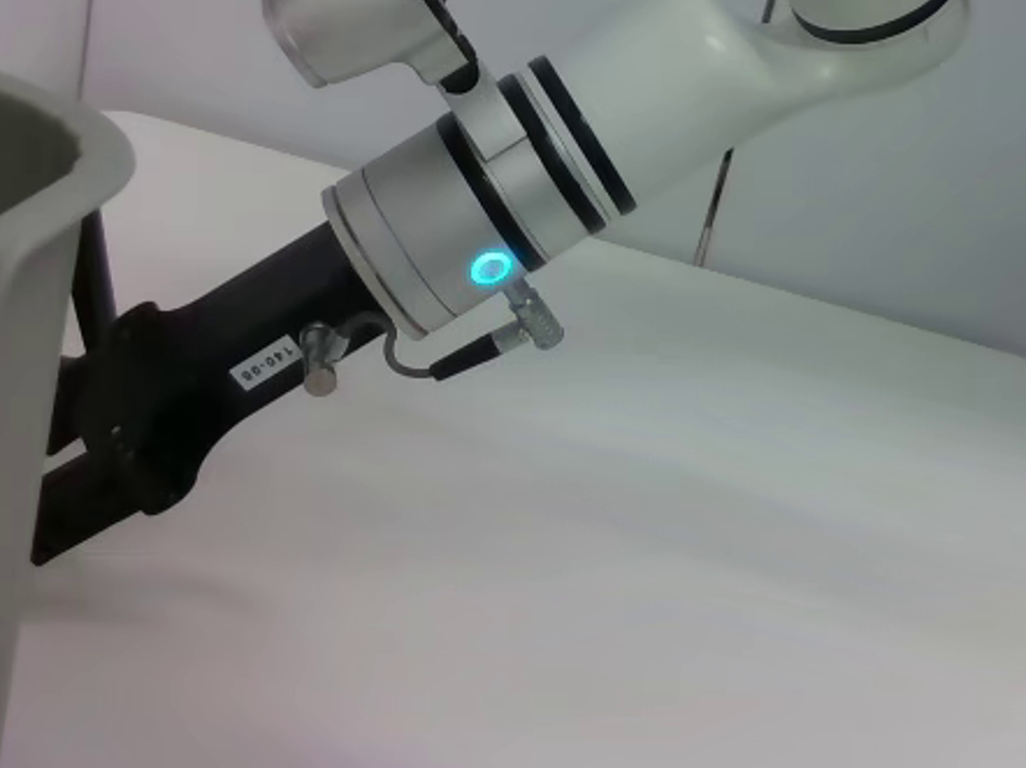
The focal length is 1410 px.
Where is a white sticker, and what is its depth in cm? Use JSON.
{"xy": [275, 356], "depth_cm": 42.1}
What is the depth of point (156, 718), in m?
0.395
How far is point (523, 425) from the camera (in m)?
0.595
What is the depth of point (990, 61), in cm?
78.2
